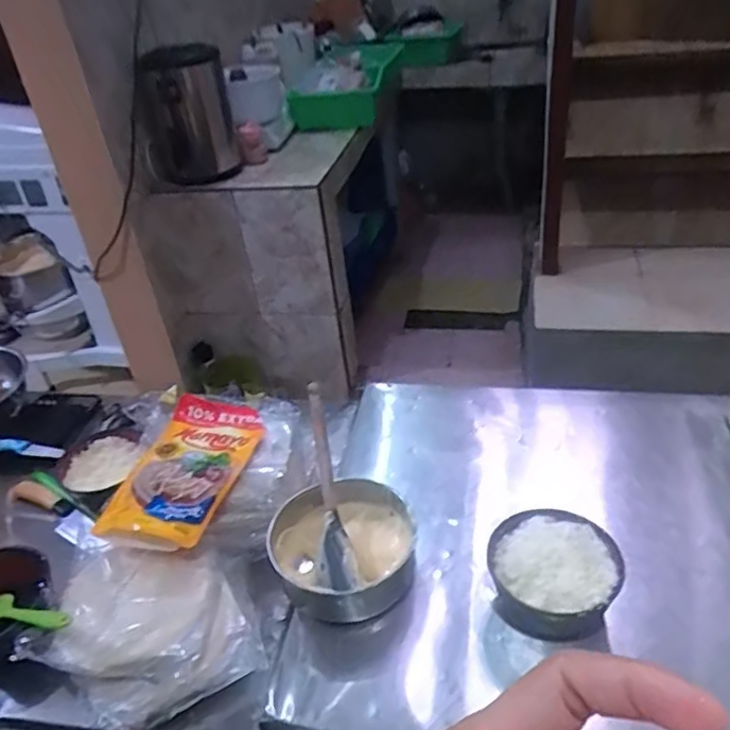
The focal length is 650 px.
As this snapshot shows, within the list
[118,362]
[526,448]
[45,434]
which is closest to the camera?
[526,448]

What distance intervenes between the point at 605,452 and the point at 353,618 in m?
0.435

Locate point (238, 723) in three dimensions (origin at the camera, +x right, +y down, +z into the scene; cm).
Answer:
(-14.0, 39.4, 71.7)

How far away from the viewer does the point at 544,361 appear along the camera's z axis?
175.0cm

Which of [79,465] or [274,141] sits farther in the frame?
[274,141]

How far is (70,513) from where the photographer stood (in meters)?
0.974

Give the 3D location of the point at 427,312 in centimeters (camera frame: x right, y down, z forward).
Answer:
(23.8, -20.2, 250.1)

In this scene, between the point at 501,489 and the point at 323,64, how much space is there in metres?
2.071

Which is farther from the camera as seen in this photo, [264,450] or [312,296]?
[312,296]

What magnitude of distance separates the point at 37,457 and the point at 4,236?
1.232 m

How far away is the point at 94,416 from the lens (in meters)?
1.140

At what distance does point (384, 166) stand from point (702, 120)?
1.244 metres

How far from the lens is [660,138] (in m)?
2.036

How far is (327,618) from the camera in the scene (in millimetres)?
745

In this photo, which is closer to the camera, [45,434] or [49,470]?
[49,470]

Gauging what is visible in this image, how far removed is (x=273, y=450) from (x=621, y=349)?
1.110 metres

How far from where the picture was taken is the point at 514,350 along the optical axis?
2.340 metres

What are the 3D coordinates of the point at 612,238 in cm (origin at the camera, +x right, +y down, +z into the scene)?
(83.8, -42.9, 220.2)

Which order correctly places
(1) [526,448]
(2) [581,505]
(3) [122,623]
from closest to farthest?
1. (3) [122,623]
2. (2) [581,505]
3. (1) [526,448]

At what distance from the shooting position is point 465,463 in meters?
0.942

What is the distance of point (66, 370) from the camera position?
7.013 feet

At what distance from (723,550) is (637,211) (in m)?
1.561

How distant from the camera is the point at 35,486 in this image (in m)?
1.001
